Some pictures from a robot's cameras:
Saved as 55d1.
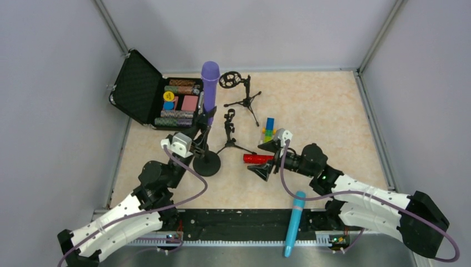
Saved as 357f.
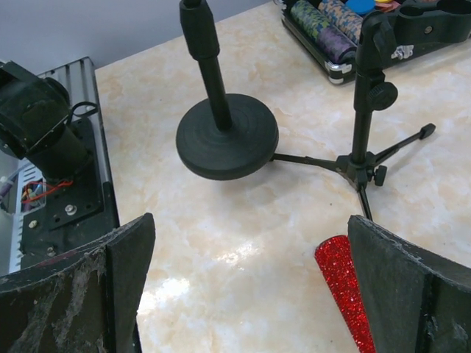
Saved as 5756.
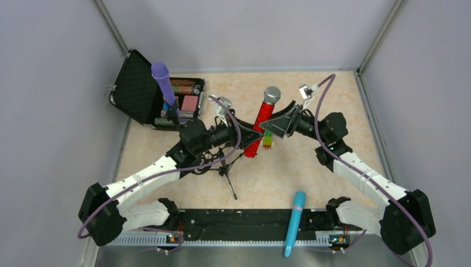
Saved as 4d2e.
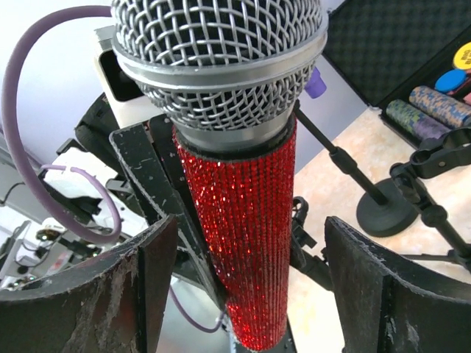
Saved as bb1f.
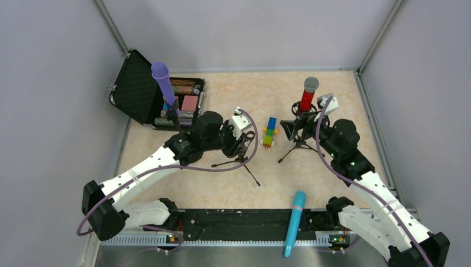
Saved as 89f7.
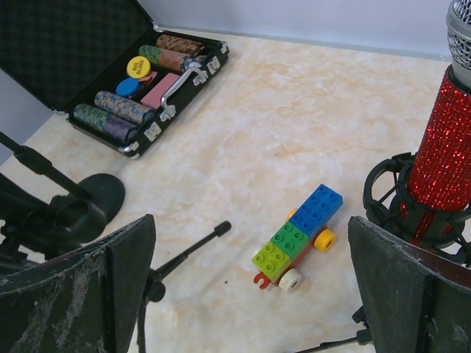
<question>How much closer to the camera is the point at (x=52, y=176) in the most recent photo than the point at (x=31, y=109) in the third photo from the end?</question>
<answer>27.2 centimeters</answer>
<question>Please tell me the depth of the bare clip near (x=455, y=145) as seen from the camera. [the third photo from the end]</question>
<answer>roughly 24.7 centimeters</answer>
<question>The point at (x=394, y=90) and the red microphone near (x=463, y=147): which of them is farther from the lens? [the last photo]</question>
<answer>the point at (x=394, y=90)</answer>
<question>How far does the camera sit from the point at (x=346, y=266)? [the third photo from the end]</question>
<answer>roughly 10.8 centimeters</answer>
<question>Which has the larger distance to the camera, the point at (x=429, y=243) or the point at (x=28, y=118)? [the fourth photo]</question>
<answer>the point at (x=28, y=118)</answer>
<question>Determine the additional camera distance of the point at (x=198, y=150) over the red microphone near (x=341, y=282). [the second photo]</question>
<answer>roughly 6.6 centimeters</answer>
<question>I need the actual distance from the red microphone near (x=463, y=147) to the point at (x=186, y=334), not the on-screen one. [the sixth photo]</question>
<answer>roughly 35.7 centimeters</answer>
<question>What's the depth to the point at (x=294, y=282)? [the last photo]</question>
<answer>roughly 36.1 centimeters</answer>
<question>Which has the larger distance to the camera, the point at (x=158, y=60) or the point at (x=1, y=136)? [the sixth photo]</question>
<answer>the point at (x=158, y=60)</answer>
